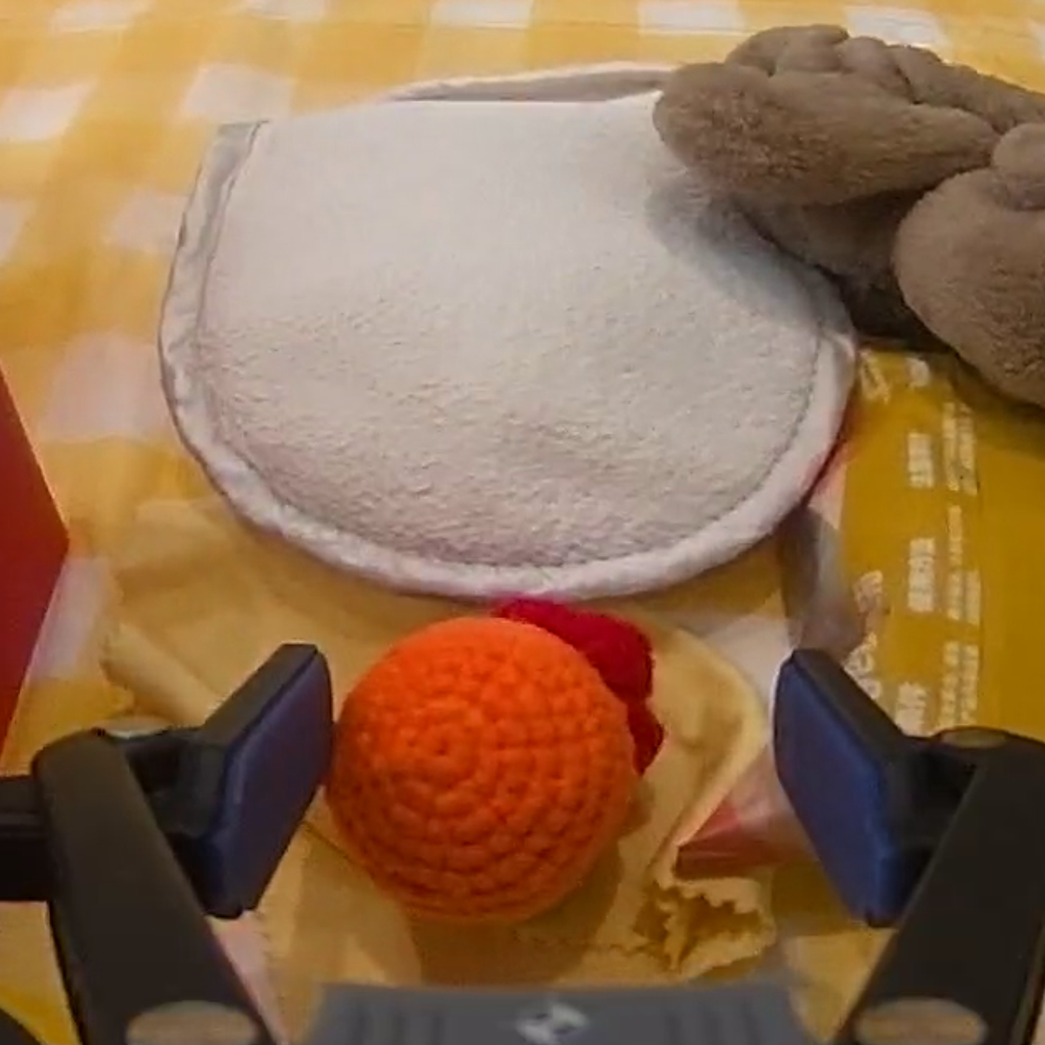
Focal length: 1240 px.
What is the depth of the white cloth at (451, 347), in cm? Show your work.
Real span ~ 12.3 cm
Endpoints: (165, 379), (836, 306)
Span in the image = sqrt((836 - 165)**2 + (379 - 306)**2) = 675 px
Depth = focal length * real span / span in the image = 1240 * 12.3 / 675 = 22.6 cm
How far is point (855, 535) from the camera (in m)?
0.19
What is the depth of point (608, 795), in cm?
12.5
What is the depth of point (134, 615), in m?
0.21
